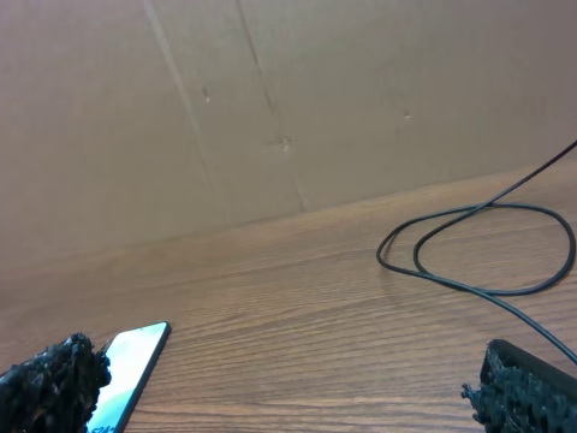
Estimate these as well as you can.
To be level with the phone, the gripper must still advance 26.9 cm.
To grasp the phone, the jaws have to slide left.
